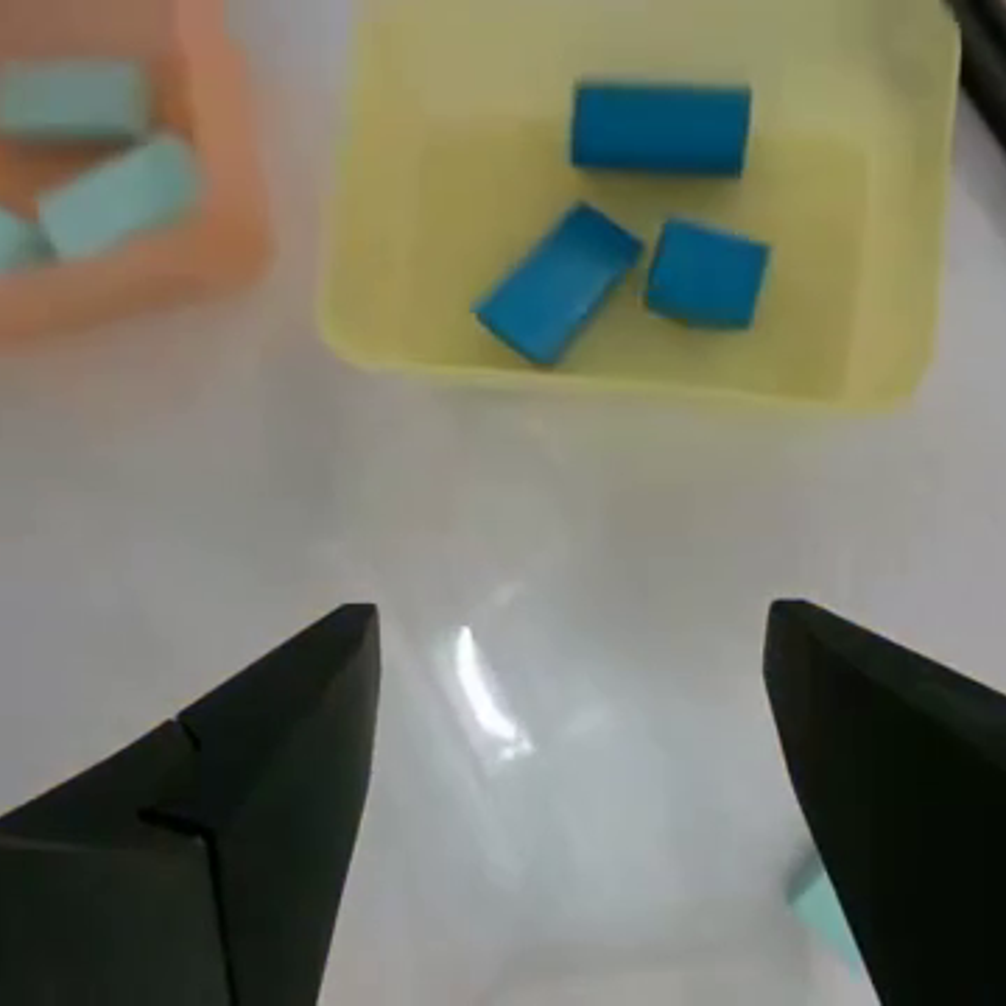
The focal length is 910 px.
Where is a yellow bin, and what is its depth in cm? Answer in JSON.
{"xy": [462, 183], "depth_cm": 35.1}
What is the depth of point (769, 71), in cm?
31.0
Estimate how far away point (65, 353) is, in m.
0.37
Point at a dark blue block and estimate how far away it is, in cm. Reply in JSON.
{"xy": [535, 308], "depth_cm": 32.6}
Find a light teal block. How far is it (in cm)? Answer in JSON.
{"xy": [62, 99], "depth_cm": 36.3}
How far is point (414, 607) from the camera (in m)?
0.34
